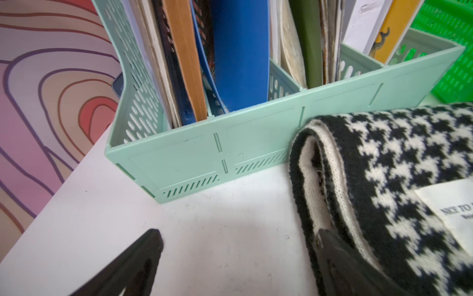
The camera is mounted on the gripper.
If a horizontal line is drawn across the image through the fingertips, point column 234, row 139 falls above it.
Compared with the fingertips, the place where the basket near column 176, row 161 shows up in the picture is higher.
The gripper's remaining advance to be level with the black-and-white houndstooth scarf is 0.04 m.
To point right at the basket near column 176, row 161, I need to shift 0.05 m left and 0.01 m up.
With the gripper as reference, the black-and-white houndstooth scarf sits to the right.
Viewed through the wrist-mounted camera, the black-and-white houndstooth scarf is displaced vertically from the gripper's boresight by 0.02 m up.
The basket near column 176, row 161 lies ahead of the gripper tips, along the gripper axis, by 0.06 m.
